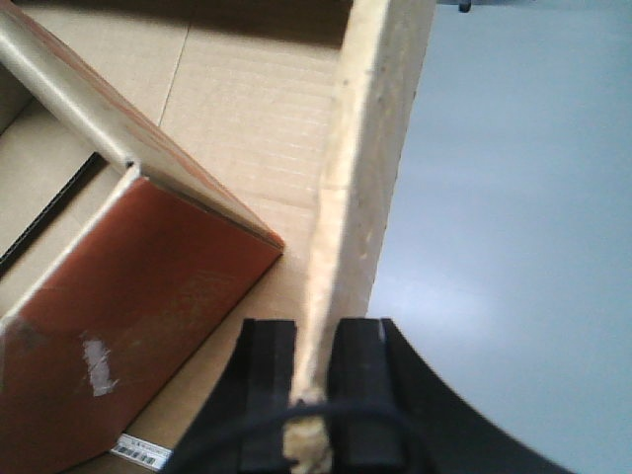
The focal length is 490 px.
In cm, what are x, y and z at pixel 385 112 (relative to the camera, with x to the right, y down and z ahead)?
(2.0, -3.2, 14.3)

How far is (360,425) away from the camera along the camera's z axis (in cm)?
8.5

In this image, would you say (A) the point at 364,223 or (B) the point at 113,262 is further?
(B) the point at 113,262

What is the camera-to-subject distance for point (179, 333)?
25.3 cm

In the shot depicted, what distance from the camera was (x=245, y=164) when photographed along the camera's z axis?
29.9cm

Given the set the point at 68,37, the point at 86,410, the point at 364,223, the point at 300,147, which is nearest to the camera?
the point at 364,223

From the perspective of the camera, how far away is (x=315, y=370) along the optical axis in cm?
10.8

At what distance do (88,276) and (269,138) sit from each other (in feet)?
0.488

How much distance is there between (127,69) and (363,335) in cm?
29.4

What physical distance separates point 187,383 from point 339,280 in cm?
19.5

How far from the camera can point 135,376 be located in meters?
0.248

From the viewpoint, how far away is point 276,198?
0.956 ft

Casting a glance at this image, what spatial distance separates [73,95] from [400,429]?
6.73 inches

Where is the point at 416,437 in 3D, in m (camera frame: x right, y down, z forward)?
(0.015, 0.033, 0.076)

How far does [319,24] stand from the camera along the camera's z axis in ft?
1.007

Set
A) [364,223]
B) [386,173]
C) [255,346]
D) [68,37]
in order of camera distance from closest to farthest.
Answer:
[255,346] → [364,223] → [386,173] → [68,37]

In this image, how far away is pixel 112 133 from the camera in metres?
0.180

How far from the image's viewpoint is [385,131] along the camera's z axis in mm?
150

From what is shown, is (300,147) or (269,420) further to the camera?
(300,147)

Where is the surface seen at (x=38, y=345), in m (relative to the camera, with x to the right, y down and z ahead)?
(-0.102, 0.046, 0.180)

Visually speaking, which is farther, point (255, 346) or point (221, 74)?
point (221, 74)

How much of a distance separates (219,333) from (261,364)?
7.52 inches

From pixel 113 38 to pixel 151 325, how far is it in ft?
0.725
